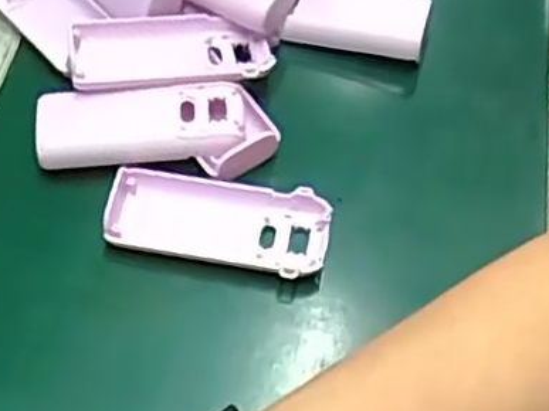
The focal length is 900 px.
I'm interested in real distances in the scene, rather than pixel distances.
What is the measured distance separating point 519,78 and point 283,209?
6.91 inches

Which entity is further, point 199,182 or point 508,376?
point 199,182

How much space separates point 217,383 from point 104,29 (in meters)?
0.20

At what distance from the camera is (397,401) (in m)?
0.35

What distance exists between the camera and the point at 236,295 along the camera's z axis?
437 millimetres

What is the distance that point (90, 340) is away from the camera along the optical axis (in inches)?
16.42

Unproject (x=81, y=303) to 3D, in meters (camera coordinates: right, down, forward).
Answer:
(-0.092, 0.047, 0.429)

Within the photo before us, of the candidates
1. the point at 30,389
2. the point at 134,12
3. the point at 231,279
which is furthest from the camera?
the point at 134,12

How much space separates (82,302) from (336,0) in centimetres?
22.4

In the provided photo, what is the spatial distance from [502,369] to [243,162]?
0.566ft

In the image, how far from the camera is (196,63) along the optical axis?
488 mm

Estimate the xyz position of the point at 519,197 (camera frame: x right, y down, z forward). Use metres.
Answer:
(0.136, -0.004, 0.506)

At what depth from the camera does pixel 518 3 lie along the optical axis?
1.842 ft

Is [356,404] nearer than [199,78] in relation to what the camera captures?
Yes

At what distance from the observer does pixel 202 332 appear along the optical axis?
0.42 m

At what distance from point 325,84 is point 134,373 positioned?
0.638 feet

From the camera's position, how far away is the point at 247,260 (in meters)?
0.44

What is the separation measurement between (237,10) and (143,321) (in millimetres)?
177

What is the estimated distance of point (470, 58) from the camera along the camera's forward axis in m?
0.52

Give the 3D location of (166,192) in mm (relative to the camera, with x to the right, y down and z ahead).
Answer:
(-54, -7, 453)

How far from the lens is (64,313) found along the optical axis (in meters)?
0.42

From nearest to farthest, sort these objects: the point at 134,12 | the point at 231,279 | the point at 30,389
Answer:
the point at 30,389, the point at 231,279, the point at 134,12

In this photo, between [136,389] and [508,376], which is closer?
[508,376]
